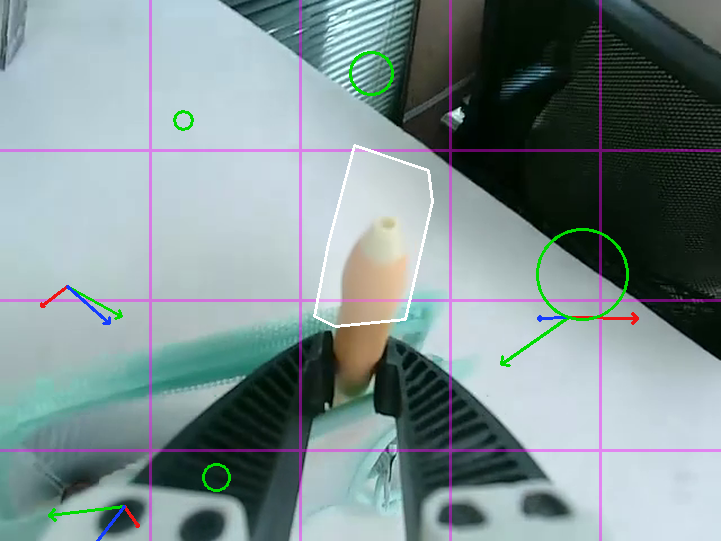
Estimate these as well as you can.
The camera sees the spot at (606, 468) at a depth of 35 centimeters.
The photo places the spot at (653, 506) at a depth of 34 centimeters.
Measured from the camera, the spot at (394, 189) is 45 centimeters away.
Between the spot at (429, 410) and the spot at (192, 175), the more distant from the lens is the spot at (192, 175).
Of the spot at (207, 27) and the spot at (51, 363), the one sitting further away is the spot at (207, 27).
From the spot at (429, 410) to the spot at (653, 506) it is 32 centimeters.
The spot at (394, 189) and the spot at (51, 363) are 29 centimeters apart.
